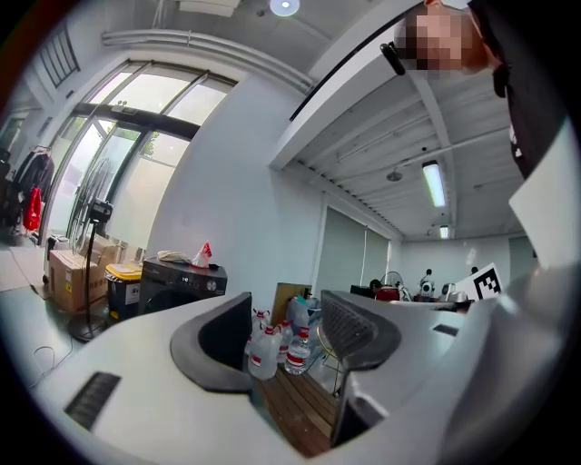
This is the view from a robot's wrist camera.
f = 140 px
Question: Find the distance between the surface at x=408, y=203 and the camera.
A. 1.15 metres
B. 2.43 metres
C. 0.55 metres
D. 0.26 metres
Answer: B

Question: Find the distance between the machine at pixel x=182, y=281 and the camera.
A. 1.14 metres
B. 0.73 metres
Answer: B

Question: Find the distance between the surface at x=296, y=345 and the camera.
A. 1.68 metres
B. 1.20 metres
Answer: B

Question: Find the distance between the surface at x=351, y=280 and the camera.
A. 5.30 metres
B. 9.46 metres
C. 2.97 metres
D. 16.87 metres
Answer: C

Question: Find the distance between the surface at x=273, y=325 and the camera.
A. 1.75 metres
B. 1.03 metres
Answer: A

